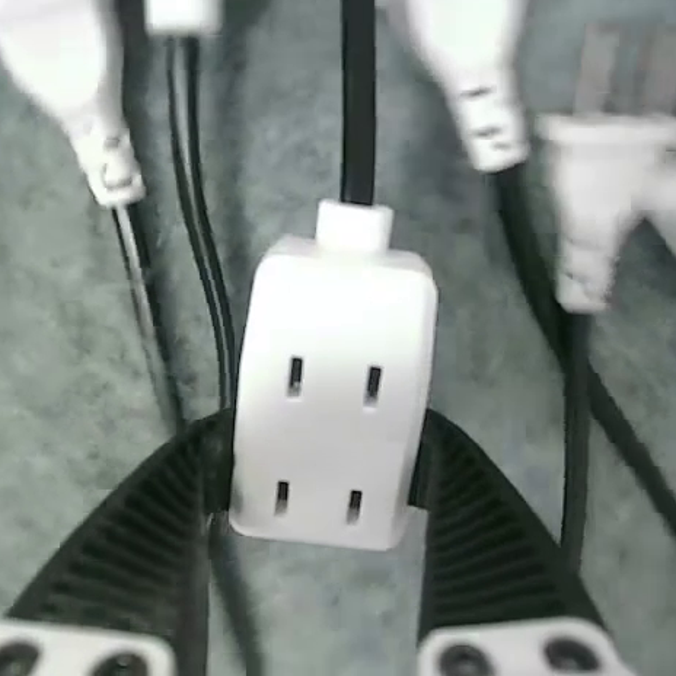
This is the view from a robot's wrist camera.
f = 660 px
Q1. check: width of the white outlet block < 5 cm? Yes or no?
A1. yes

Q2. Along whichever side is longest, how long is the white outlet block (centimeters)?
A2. About 6.0 cm, I think.

